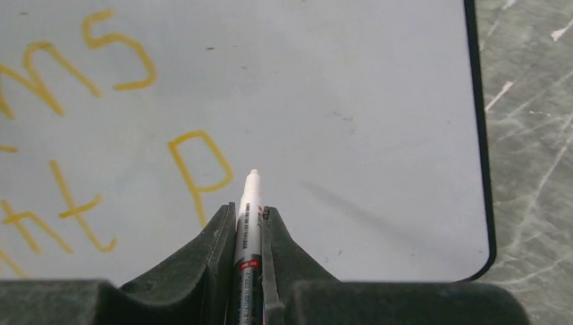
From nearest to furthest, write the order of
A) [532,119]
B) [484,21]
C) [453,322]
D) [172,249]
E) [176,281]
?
[453,322], [176,281], [172,249], [532,119], [484,21]

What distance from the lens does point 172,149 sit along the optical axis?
212 mm

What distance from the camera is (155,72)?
0.191m

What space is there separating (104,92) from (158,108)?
0.028 m

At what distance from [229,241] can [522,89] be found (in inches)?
14.37

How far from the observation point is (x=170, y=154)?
21.3cm

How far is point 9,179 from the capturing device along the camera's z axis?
0.205m

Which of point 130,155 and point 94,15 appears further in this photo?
point 130,155

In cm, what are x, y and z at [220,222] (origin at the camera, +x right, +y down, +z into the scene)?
(-2.2, 2.0, 12.6)

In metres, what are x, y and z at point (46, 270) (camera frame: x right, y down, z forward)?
(-0.155, 0.070, 0.239)

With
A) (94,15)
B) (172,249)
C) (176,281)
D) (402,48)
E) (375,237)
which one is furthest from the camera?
(375,237)

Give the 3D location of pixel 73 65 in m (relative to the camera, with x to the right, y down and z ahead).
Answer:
(-0.104, -0.047, 0.183)

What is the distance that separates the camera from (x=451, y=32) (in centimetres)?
20.6

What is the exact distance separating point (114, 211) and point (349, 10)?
172 millimetres

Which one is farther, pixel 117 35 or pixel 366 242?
pixel 366 242

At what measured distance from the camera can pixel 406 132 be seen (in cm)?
23.0

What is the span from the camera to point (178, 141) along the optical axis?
0.210 metres

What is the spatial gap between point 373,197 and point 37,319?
0.754ft

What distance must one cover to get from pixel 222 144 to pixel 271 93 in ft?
0.130

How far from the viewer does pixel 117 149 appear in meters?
0.206

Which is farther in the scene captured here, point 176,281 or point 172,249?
point 172,249

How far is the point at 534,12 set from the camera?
40.7 cm

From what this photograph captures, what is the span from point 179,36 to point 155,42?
12 millimetres
